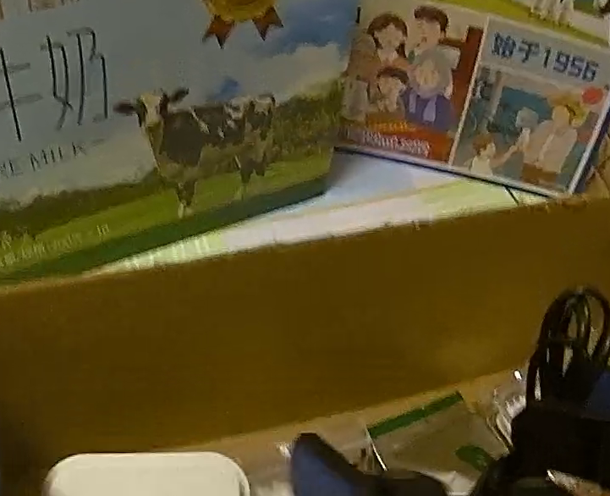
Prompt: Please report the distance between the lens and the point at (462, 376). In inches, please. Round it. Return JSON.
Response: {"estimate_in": 13}

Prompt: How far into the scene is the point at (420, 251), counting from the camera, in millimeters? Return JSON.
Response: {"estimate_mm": 228}

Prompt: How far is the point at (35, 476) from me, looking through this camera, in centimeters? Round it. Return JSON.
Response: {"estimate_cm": 25}

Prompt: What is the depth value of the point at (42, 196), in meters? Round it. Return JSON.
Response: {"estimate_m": 0.29}

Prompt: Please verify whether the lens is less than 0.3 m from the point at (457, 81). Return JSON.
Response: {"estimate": false}

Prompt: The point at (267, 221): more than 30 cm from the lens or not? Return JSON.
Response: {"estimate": true}

